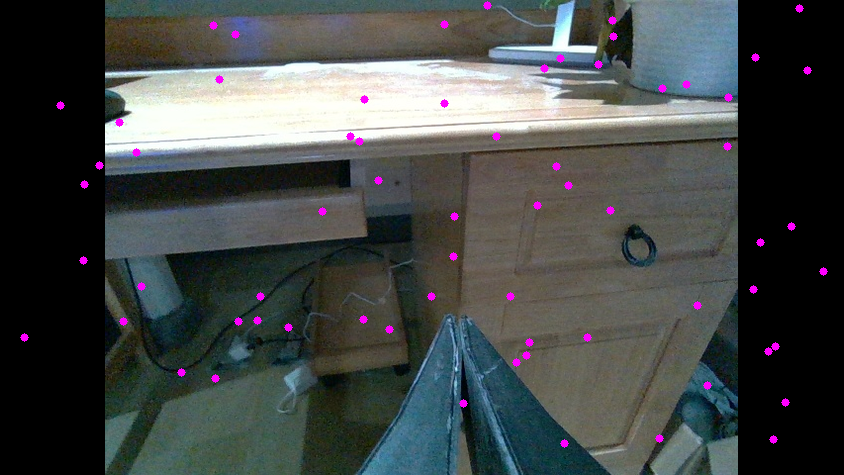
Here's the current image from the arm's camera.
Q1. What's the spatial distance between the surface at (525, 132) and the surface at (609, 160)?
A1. Around 98 millimeters.

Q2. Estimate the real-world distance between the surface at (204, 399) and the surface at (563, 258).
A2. That's roughly 1081 millimeters.

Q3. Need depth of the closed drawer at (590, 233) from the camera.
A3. It's 432 millimeters away.

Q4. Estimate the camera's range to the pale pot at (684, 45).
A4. Roughly 418 millimeters from the viewpoint.

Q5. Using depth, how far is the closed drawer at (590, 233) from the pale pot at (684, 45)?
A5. Roughly 223 millimeters in a straight line.

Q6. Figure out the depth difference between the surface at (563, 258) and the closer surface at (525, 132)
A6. Just about 93 millimeters.

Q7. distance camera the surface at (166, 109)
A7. Depth: 434 millimeters.

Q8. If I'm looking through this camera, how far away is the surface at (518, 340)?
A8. Around 521 millimeters.

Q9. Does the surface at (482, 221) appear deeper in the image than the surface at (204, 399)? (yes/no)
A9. No.

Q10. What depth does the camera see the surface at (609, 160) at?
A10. Close to 386 millimeters.

